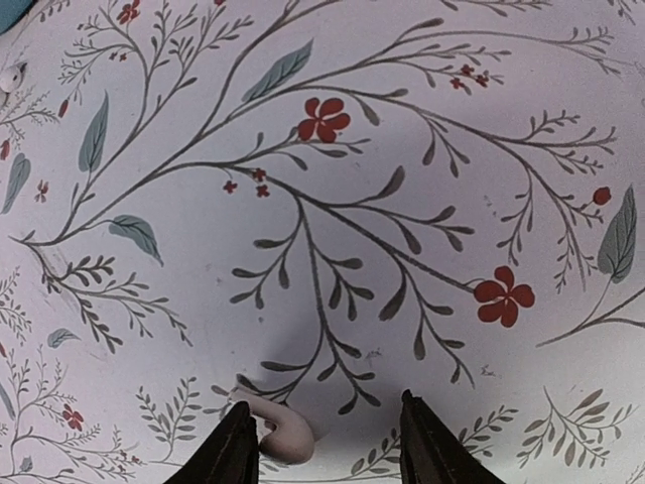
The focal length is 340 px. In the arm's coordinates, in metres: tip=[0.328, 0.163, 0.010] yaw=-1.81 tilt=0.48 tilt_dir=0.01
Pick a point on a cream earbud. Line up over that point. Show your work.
Cream earbud: at (287, 444)
Where the gripper would land: (329, 409)
Error right in the image ≈ -0.013 m
Error up in the image ≈ -0.011 m
Image right, in the arm's axes = (cos(yaw), sin(yaw)) = (cos(-1.81), sin(-1.81)) = (-0.237, -0.972)
Image up, in the arm's axes = (-sin(yaw), cos(yaw)) = (0.972, -0.237)
Move = error right × image right + error up × image up = -0.013 × (-0.237, -0.972) + (-0.011) × (0.972, -0.237) = (-0.008, 0.015) m
Goal = tip + move = (0.328, 0.163) + (-0.008, 0.015) = (0.320, 0.178) m
Distance to move = √((-0.008)² + 0.015²) = 0.017 m
Lined up before moving (within 0.02 m)? 0.017 < 0.02, so yes
